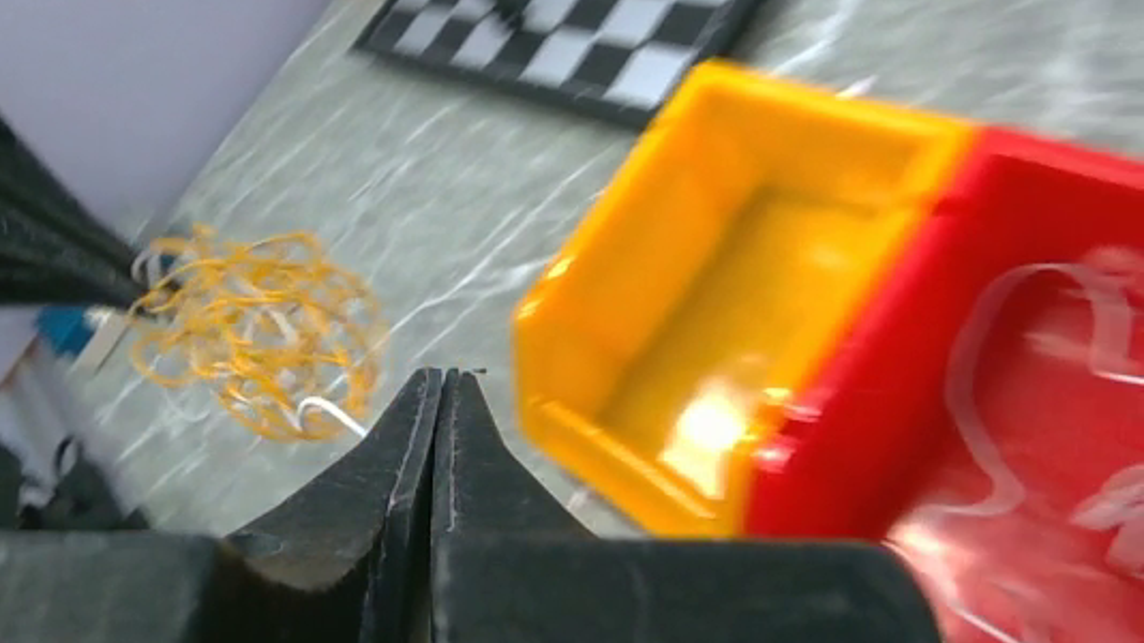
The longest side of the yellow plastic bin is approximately 0.180 metres.
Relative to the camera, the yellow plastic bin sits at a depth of 0.400 metres.
